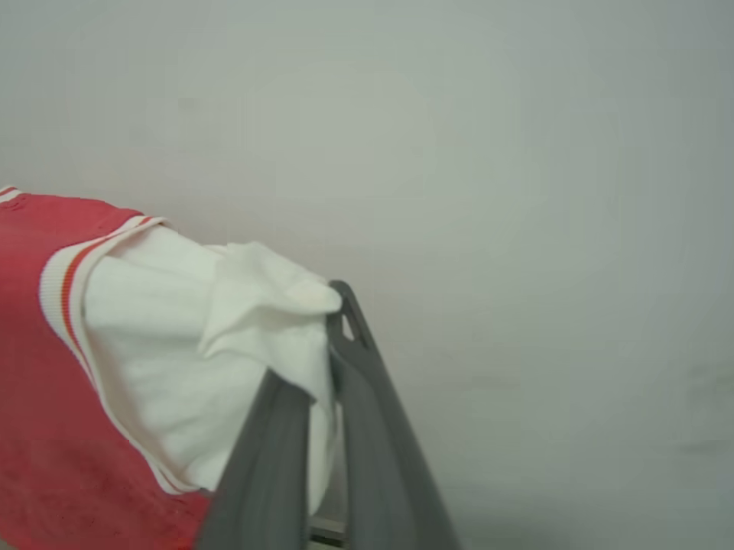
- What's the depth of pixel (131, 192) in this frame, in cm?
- Somewhere near 26.6 centimeters.
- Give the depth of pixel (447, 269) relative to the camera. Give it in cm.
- It's about 29.2 centimeters away.
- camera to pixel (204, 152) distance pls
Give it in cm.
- Pixel (204, 152) sits about 24.9 centimeters away.
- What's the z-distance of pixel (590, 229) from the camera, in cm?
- That's 27.2 centimeters.
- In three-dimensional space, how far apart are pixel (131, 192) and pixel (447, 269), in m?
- Somewhere around 0.250 meters.
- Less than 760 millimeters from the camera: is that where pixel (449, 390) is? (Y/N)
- Y
